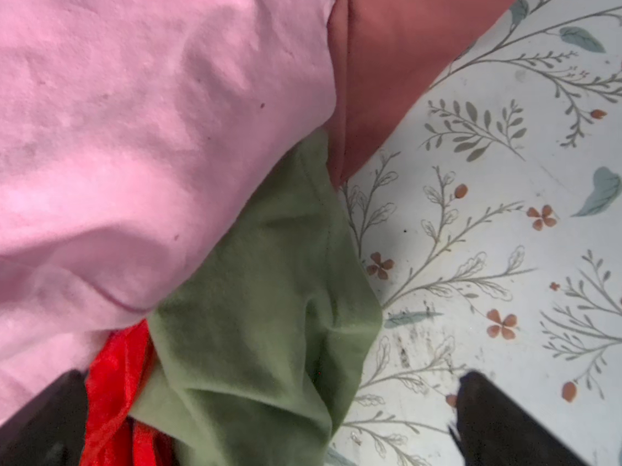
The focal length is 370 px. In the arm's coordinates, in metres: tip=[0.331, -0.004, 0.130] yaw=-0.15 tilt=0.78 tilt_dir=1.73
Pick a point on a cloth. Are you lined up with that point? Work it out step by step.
Cloth: pixel (264, 331)
Where the gripper would land if it went straight down: (308, 356)
Offset right in the picture ~ -0.016 m
Offset up in the picture ~ 0.008 m
Picture right, in the arm's axes = (cos(yaw), sin(yaw)) = (cos(-0.15), sin(-0.15)) = (0.989, -0.149)
Picture up, in the arm's axes = (-sin(yaw), cos(yaw)) = (0.149, 0.989)
Move = offset right * picture right + offset up * picture up = -0.016 * (0.989, -0.149) + 0.008 * (0.149, 0.989) = (-0.015, 0.010) m
Target = tip + move = (0.331, -0.004) + (-0.015, 0.010) = (0.316, 0.006) m
Distance to move = sqrt((-0.015)**2 + 0.010**2) = 0.018 m
Lined up (within 0.02 m)? 0.018 < 0.02, so yes
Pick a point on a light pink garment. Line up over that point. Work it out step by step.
Light pink garment: pixel (73, 164)
Where the gripper would land if it went straight down: (308, 356)
Offset right in the picture ~ -0.067 m
Offset up in the picture ~ 0.061 m
Picture right, in the arm's axes = (cos(yaw), sin(yaw)) = (cos(-0.15), sin(-0.15)) = (0.989, -0.149)
Picture up, in the arm's axes = (-sin(yaw), cos(yaw)) = (0.149, 0.989)
Move = offset right * picture right + offset up * picture up = -0.067 * (0.989, -0.149) + 0.061 * (0.149, 0.989) = (-0.057, 0.070) m
Target = tip + move = (0.331, -0.004) + (-0.057, 0.070) = (0.274, 0.066) m
Distance to move = sqrt((-0.057)**2 + 0.070**2) = 0.090 m
Lined up to begin with (within 0.02 m)? 0.090 >= 0.02, so no
